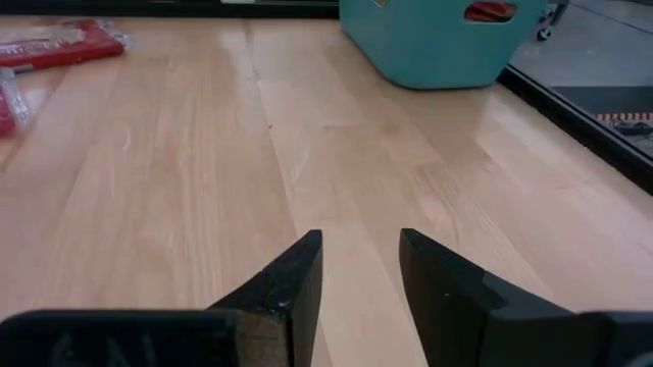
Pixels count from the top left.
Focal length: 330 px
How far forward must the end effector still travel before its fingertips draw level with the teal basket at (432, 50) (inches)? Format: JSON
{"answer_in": 10.4}

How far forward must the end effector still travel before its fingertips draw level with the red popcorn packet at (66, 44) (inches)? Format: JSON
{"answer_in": 11.2}

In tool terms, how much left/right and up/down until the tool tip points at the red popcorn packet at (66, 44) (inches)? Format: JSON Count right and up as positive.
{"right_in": -11.5, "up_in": 2.9}

